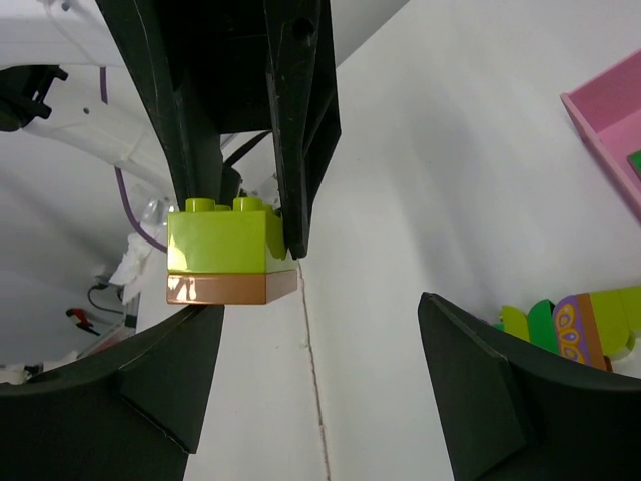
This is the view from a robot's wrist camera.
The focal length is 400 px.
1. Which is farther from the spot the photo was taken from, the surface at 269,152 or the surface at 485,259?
The surface at 269,152.
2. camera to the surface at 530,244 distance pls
372 millimeters.
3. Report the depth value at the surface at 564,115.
391 millimeters.
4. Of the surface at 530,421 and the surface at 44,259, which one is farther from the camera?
The surface at 44,259.
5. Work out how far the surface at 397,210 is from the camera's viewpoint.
498 millimeters.
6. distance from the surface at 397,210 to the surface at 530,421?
435 millimeters.
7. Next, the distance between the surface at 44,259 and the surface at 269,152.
927 millimeters.
